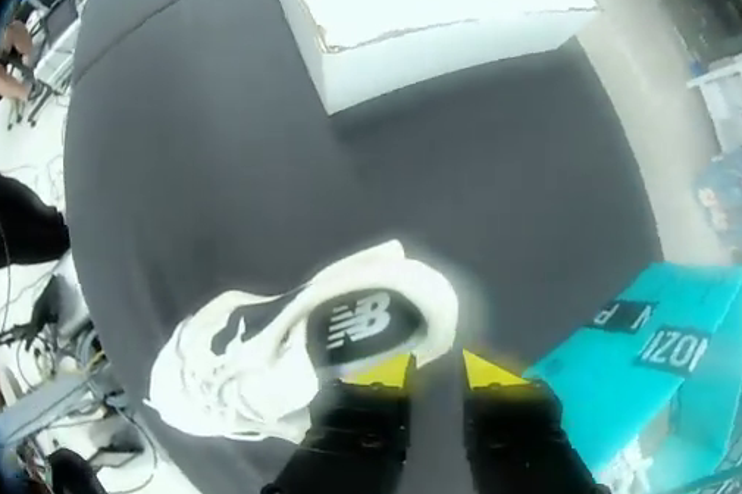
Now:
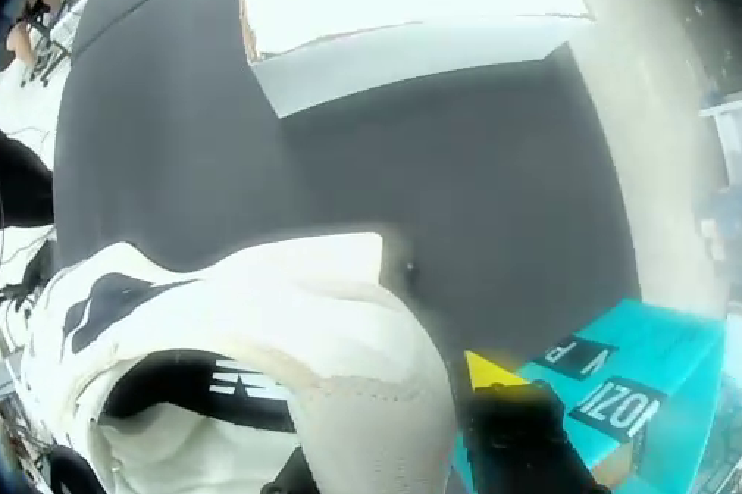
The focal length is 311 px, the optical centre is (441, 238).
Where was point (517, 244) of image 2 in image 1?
[559, 219]
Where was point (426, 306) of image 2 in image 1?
[488, 285]
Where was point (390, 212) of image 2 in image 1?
[446, 199]
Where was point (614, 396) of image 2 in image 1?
[668, 340]
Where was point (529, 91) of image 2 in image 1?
[549, 80]
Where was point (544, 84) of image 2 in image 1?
[559, 73]
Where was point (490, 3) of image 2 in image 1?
[522, 2]
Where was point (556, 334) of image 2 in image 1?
[597, 302]
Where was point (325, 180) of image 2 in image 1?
[381, 173]
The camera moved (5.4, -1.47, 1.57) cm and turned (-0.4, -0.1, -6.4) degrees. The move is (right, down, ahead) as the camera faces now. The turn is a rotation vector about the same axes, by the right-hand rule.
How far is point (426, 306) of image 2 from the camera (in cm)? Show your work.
Same point in image 1: (488, 285)
Lens distortion: small
Corrected for the turn = (488, 285) rotated by (0.4, 0.1, 6.4) degrees = (483, 288)
Shift in x = 483 - 426 = 57 px
Pixels from centre = 483 - 441 = 42 px
Depth = (focal length · move right - pixels from centre · move ahead) / shift = (311 · 5.4 - 42 · 1.57) / 57 = (1679.4 - 65.94) / 57 = 1613.46 / 57 = 28.3 cm
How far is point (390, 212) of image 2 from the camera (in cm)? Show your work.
Same point in image 1: (446, 199)
Lens distortion: small
Corrected for the turn = (446, 199) rotated by (0.4, 0.1, 6.4) degrees = (451, 198)
Shift in x = 451 - 390 = 61 px
Pixels from centre = 451 - 441 = 10 px
Depth = (focal length · move right - pixels from centre · move ahead) / shift = (311 · 5.4 - 10 · 1.57) / 61 = (1679.4 - 15.7) / 61 = 1663.7 / 61 = 27.3 cm
